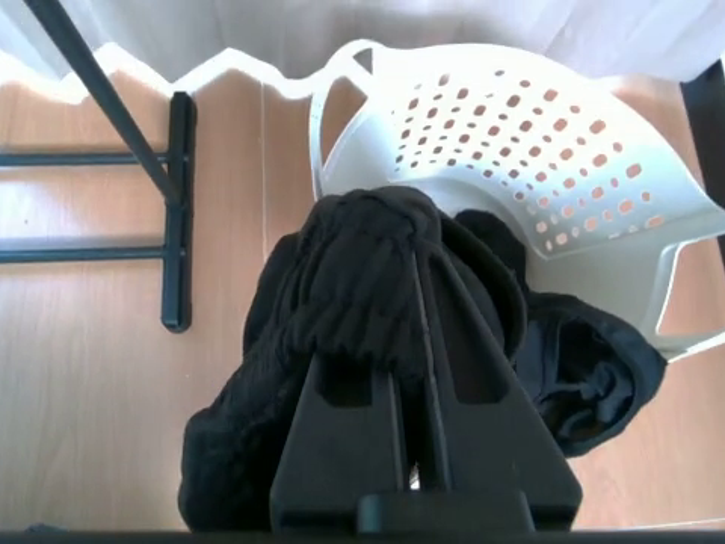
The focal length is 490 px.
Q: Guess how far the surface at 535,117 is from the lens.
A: Approximately 651 mm
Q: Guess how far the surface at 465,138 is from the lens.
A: Approximately 719 mm
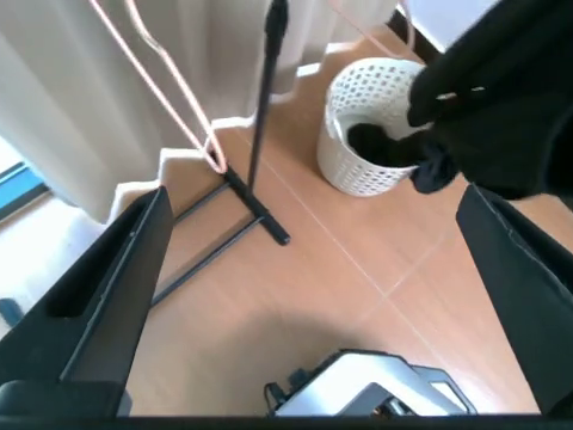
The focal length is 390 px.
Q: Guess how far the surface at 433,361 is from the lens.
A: Approximately 1255 mm
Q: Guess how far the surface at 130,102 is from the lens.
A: Approximately 909 mm
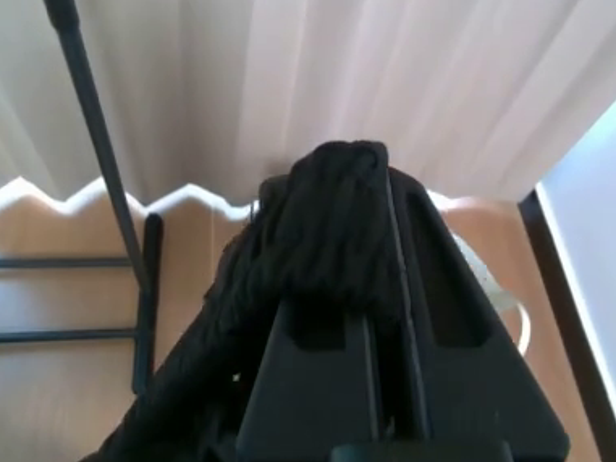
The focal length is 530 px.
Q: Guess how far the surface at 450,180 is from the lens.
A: Approximately 1297 mm
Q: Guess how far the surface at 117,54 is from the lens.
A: Approximately 850 mm
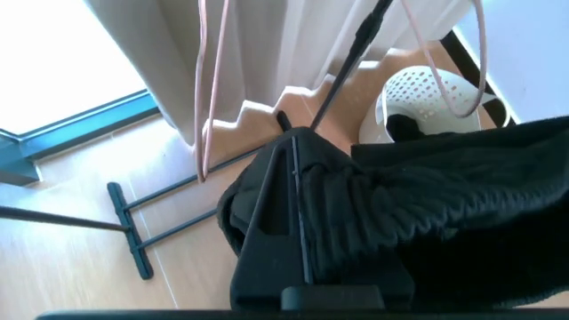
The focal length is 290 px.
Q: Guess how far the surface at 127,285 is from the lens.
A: Approximately 1070 mm
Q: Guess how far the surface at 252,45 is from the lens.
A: Approximately 880 mm
